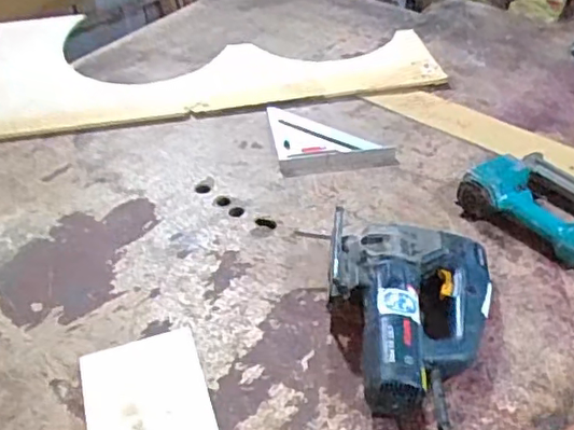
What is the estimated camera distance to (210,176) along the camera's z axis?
3.184 ft

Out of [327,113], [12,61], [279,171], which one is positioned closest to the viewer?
[279,171]

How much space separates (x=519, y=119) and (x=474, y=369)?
0.50 metres

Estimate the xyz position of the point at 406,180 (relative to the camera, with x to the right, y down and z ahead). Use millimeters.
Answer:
(177, -51, 940)

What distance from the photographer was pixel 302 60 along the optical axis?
3.885ft

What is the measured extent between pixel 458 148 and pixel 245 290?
0.42m

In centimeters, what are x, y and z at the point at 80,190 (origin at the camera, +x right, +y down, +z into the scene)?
(-30.6, -3.6, 95.1)

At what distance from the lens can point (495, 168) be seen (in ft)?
2.82

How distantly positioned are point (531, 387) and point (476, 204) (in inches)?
10.12

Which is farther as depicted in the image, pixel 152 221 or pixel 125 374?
pixel 152 221

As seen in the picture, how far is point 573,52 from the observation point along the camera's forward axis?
1.15 meters

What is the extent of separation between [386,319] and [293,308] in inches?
5.55

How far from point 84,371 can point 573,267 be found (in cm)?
59.9

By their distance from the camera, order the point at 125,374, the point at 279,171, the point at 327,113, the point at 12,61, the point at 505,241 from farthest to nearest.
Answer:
the point at 12,61 → the point at 327,113 → the point at 279,171 → the point at 505,241 → the point at 125,374

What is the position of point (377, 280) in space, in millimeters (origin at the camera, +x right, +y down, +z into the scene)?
(102, 74, 713)

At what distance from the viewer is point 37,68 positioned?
47.88 inches

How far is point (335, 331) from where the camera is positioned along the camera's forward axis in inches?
29.22

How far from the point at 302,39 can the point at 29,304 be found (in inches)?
29.29

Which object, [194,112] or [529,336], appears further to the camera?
[194,112]

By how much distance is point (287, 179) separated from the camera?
95.4 cm

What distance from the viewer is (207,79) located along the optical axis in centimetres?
113.3

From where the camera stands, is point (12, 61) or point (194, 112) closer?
point (194, 112)

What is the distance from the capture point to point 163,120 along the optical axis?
3.519ft
